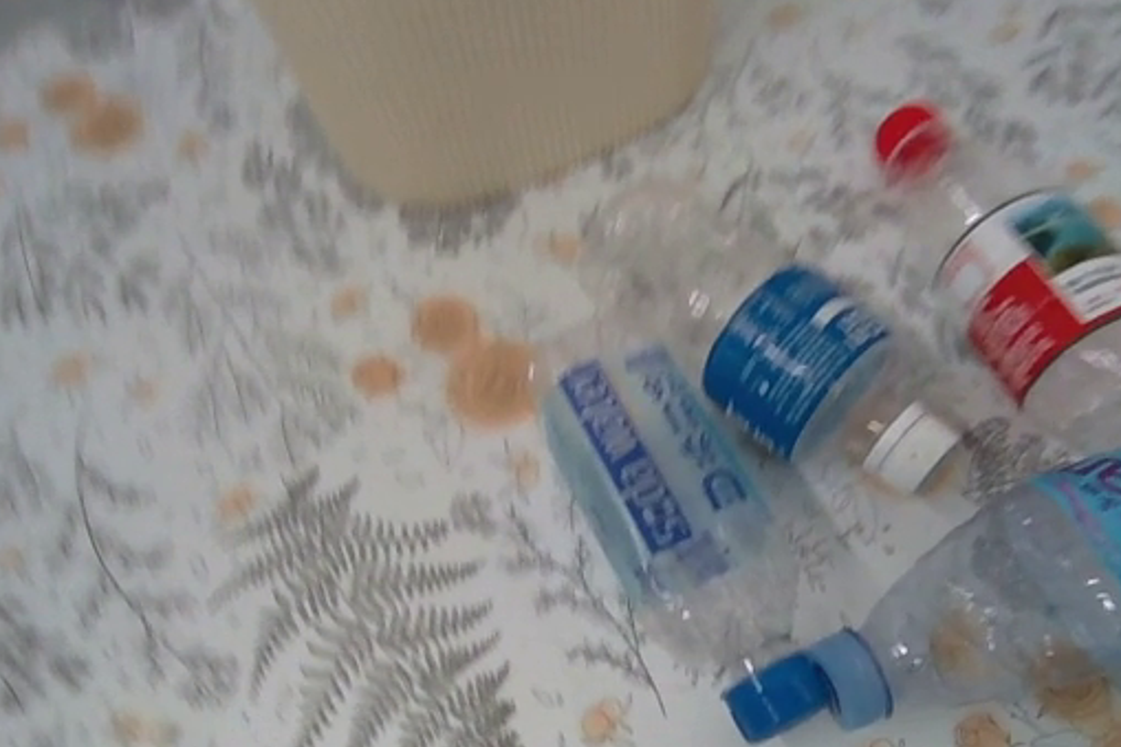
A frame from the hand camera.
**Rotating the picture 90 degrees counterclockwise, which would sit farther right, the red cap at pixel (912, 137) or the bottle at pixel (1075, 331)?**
The bottle

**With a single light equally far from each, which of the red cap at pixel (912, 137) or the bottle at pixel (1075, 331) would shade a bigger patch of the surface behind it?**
The bottle

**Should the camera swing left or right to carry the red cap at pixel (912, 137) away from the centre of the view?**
Left

